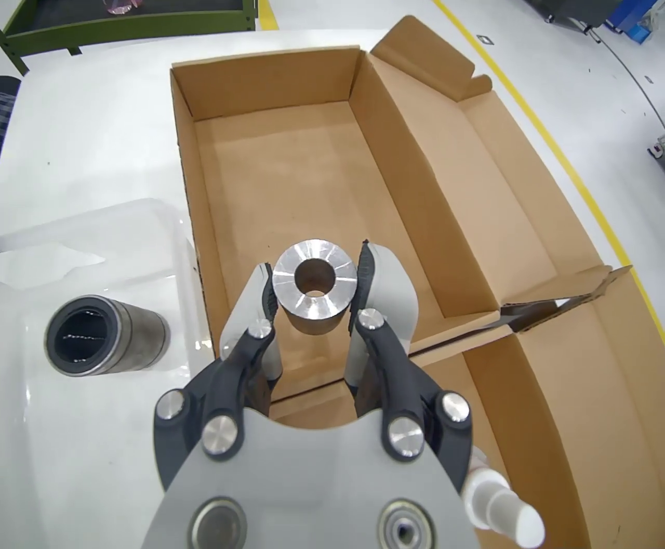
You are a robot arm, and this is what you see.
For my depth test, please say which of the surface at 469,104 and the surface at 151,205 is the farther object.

the surface at 469,104

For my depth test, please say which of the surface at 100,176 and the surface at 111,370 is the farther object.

the surface at 100,176

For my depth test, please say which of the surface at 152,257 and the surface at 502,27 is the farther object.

the surface at 502,27

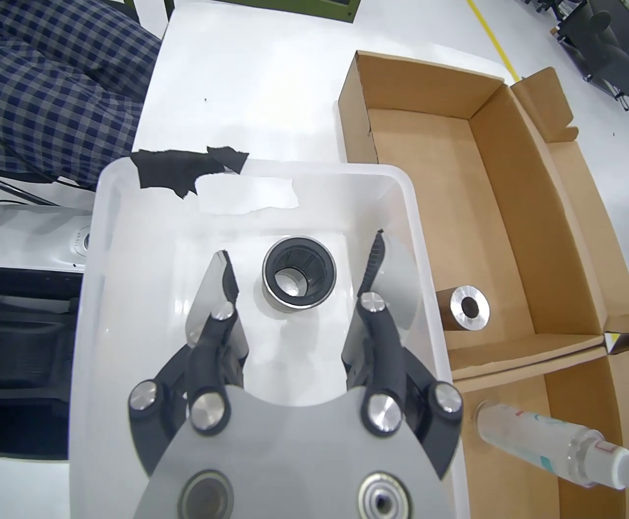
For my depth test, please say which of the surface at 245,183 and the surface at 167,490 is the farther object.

the surface at 245,183

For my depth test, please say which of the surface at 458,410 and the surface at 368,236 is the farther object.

the surface at 368,236

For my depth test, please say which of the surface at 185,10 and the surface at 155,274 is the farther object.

the surface at 185,10

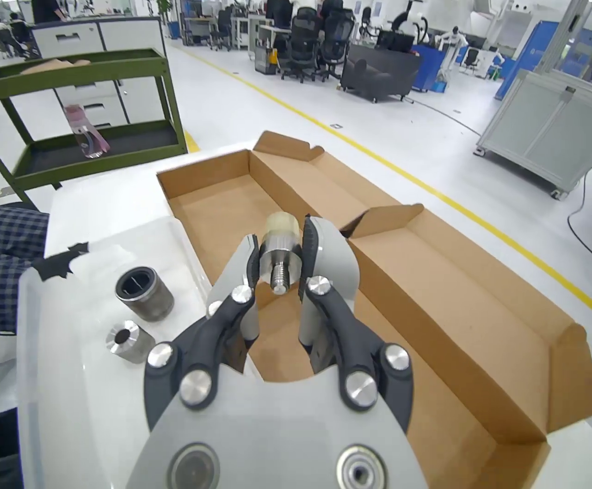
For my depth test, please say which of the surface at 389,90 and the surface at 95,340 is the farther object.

the surface at 389,90

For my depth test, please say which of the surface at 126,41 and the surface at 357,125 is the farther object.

the surface at 357,125

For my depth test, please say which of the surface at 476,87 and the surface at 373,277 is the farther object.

the surface at 476,87

